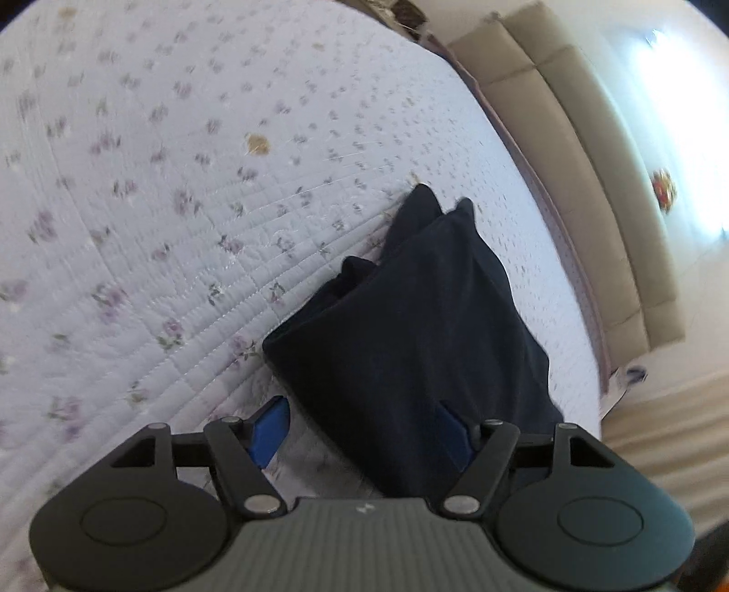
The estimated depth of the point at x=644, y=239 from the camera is 1.163 m.
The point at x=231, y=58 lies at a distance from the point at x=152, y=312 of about 0.217 m.
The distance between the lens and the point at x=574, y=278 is 1.353 m.
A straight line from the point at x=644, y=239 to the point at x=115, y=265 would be 1.819 m long.
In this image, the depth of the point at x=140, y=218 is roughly 0.127 m.
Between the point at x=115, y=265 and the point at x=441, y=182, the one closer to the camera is the point at x=115, y=265.
